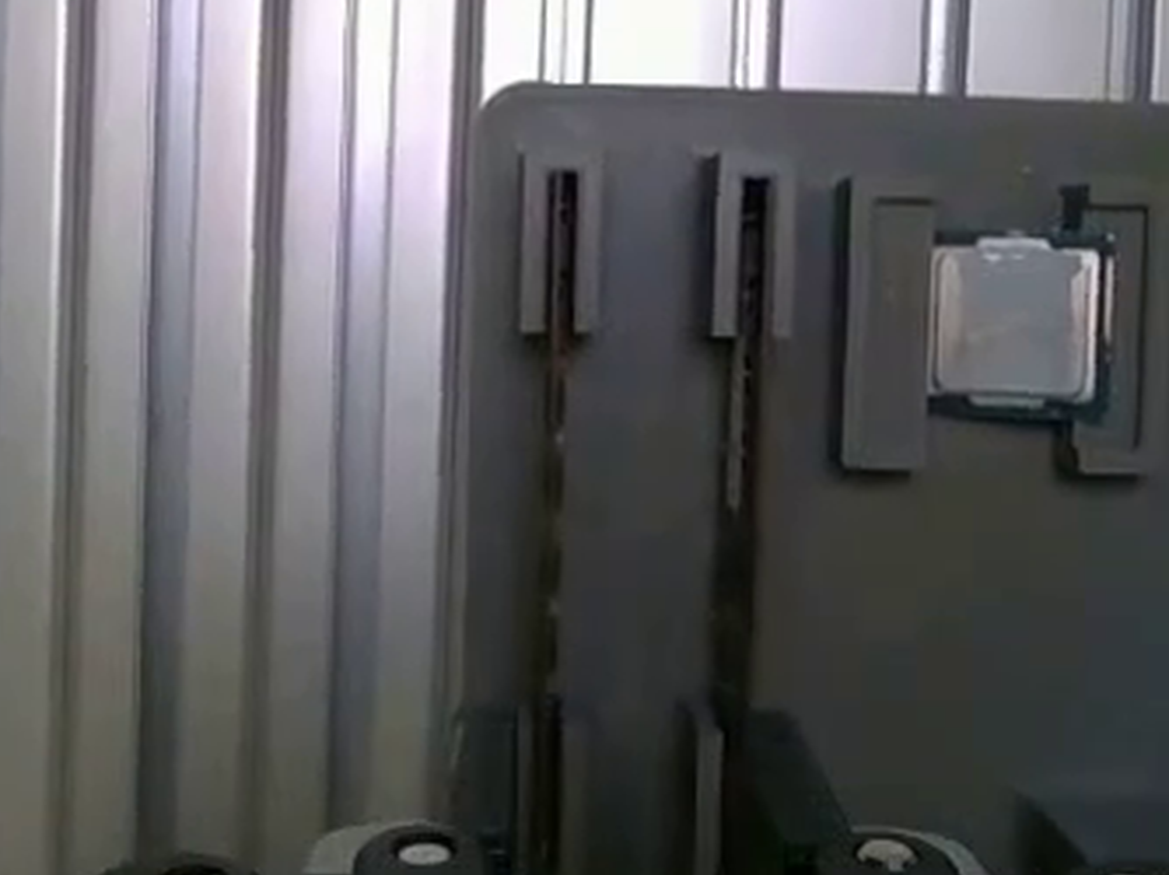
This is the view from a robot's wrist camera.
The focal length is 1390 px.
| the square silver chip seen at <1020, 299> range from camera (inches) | 11 |
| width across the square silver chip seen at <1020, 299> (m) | 0.03 |
